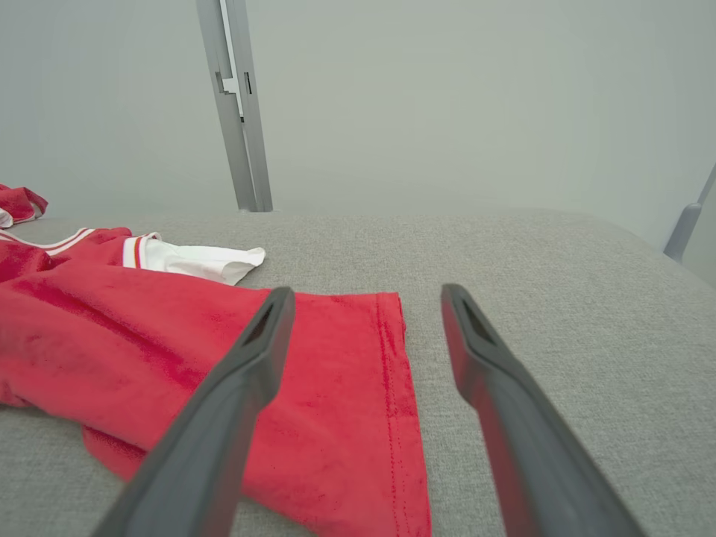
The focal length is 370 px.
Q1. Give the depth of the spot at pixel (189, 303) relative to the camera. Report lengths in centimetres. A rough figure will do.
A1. 25cm or so.

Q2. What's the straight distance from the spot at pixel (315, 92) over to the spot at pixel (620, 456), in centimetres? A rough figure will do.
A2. I'd say 67cm.

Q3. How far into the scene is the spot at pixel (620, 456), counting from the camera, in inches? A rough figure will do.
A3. The camera is 8in from the spot at pixel (620, 456).

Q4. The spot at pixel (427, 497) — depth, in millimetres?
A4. Around 171mm.

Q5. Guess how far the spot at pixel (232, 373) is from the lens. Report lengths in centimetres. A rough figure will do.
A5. Estimated at 8cm.

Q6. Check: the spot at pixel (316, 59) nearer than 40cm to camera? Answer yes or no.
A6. no

